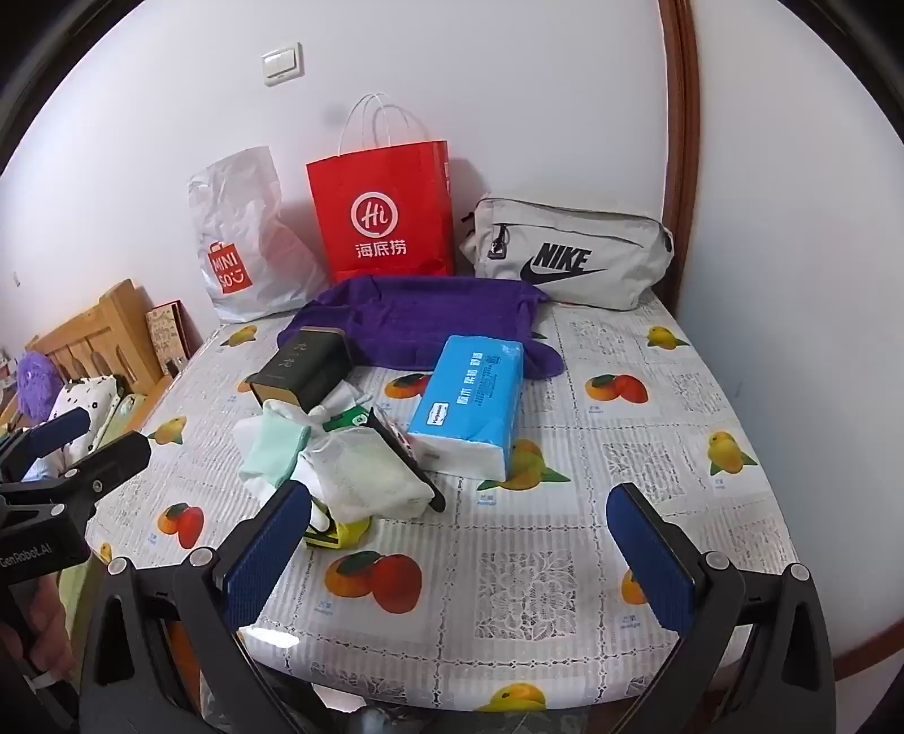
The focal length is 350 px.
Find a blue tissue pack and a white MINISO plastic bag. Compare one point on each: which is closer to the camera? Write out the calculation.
Blue tissue pack: pixel (463, 424), depth ≈ 30.1 cm
White MINISO plastic bag: pixel (259, 271), depth ≈ 51.4 cm
Comparison: 30.1 < 51.4
Closer: blue tissue pack
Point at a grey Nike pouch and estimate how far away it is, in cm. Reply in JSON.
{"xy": [591, 253], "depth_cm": 51.3}
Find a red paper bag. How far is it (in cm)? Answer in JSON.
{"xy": [381, 202], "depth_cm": 51.7}
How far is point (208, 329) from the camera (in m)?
0.805
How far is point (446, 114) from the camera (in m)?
0.516
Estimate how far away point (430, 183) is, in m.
0.494
